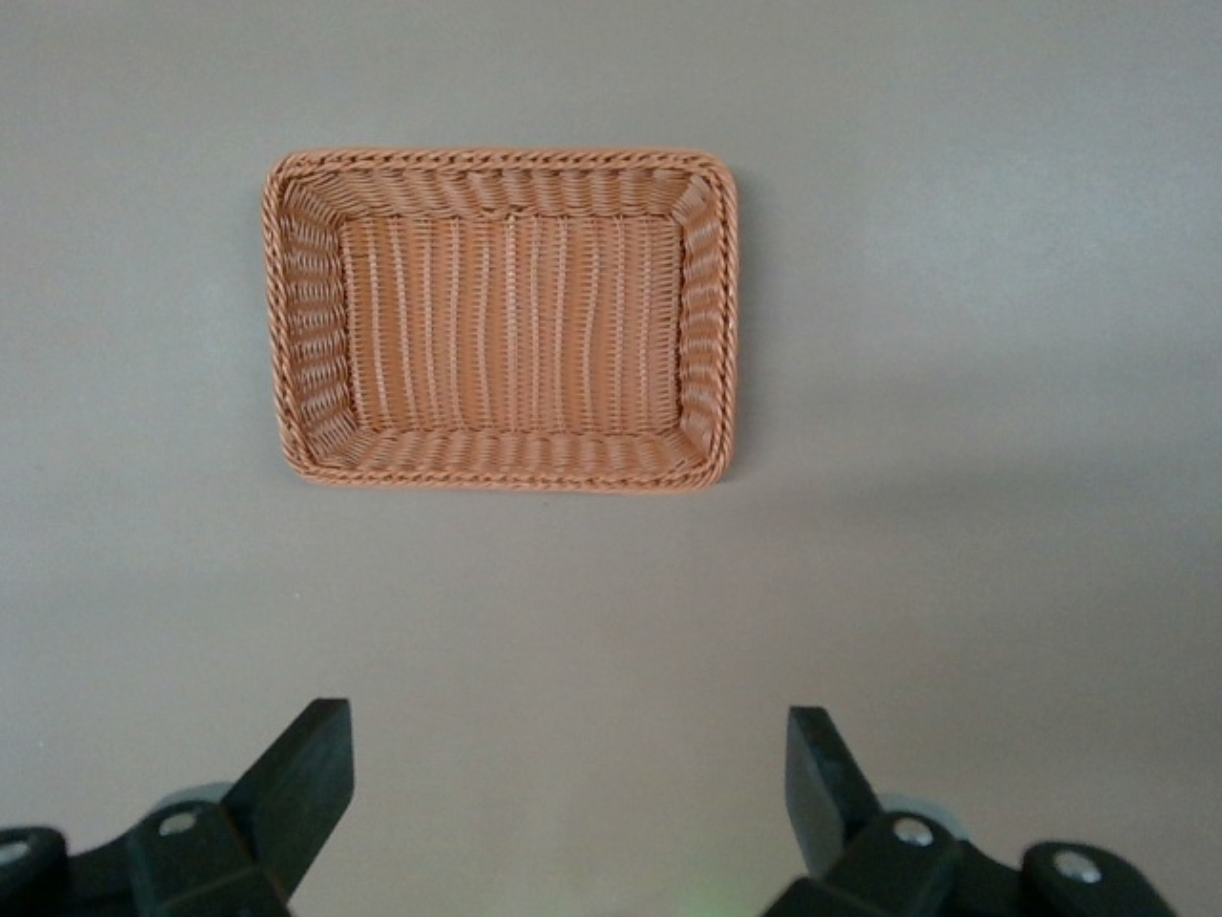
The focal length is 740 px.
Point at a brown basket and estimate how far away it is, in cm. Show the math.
Pixel: (499, 316)
Edge pixels: (270, 319), (734, 319)
Apparent size = 734 − 270 = 464 px
True size ≈ 34.4 cm
Distance = focal length × true size / apparent size = 740 × 34.4 / 464 = 54.9 cm
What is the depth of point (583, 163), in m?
0.52
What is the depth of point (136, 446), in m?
0.63
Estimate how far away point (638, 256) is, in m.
0.59
